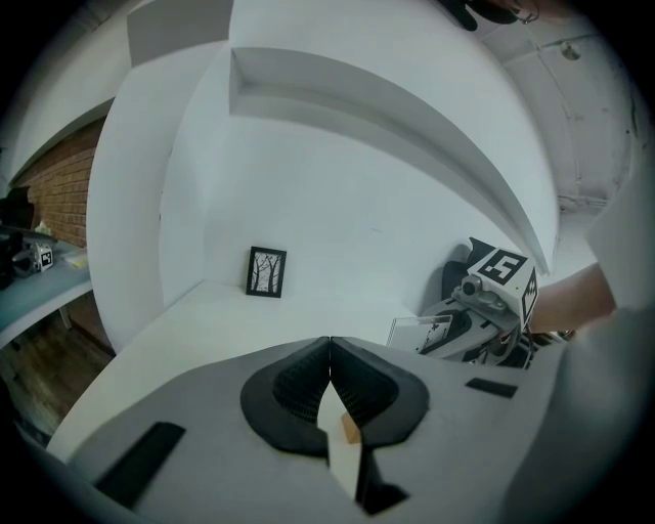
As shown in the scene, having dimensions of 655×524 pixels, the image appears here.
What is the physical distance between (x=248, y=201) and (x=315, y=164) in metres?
0.238

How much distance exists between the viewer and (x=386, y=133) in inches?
17.63

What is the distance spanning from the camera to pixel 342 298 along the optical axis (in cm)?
56.7

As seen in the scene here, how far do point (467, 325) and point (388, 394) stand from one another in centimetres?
16.2

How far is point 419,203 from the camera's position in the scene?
0.542m

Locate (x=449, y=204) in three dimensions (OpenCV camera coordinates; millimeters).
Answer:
(554, -262, 577)

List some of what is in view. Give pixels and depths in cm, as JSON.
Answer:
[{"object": "pale rectangle", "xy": [421, 334], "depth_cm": 13.3}]

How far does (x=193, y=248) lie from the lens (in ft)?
1.197

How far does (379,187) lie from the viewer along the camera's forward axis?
496 mm

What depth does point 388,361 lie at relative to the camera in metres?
0.068

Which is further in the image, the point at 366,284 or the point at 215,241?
the point at 366,284

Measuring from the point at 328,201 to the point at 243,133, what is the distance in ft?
1.157

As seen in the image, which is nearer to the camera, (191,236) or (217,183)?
(191,236)

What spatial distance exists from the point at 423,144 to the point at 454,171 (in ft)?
0.729

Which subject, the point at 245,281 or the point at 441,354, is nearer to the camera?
the point at 441,354

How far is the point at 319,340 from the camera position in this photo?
0.099m

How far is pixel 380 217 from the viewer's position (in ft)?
1.716

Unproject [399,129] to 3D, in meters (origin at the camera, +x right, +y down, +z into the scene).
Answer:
(0.270, -0.502, 0.450)
